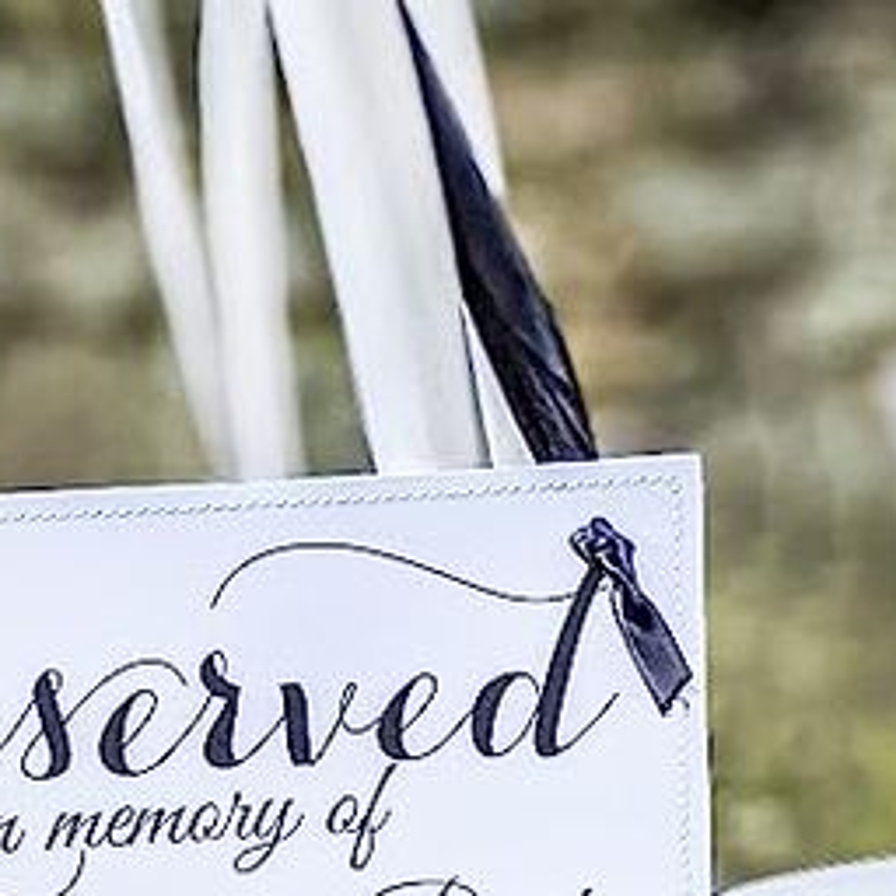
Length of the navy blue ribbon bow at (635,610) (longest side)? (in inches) roughly 1.9 in
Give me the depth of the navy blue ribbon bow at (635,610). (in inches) roughly 43.8 in
